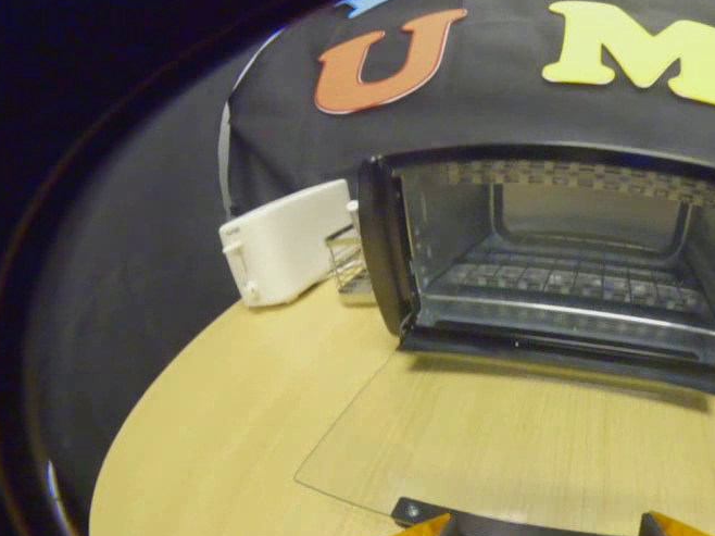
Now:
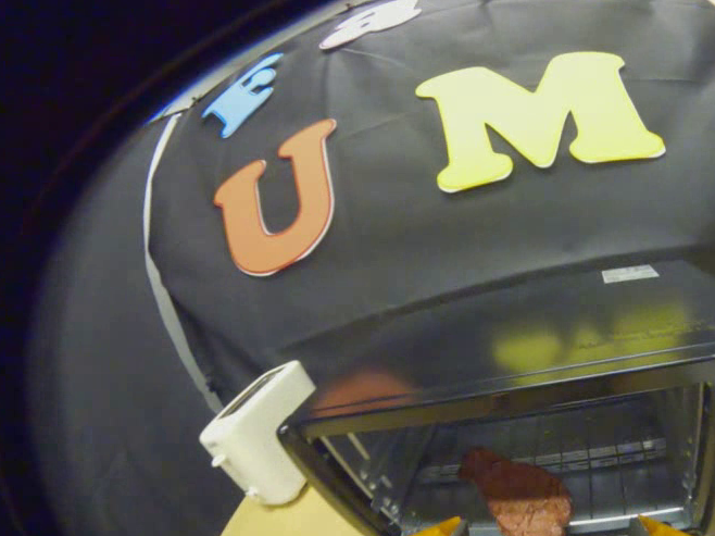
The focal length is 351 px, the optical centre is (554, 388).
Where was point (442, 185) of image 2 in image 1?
[545, 74]
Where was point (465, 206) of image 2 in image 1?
[559, 94]
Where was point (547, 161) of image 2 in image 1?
[645, 83]
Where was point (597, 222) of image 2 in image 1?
[672, 138]
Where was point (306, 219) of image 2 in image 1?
[406, 75]
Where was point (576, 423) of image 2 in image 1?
[617, 266]
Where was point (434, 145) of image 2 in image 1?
[550, 46]
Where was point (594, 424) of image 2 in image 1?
[634, 270]
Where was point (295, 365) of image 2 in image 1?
[340, 188]
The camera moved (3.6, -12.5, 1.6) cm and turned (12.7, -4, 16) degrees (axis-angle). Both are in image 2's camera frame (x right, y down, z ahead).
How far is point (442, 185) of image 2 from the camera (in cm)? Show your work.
Same point in image 1: (545, 74)
Lens distortion: too large to triangulate
Estimated depth ≈ 43.9 cm
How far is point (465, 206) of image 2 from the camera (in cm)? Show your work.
Same point in image 1: (559, 94)
Lens distortion: too large to triangulate
Estimated depth ≈ 46.1 cm
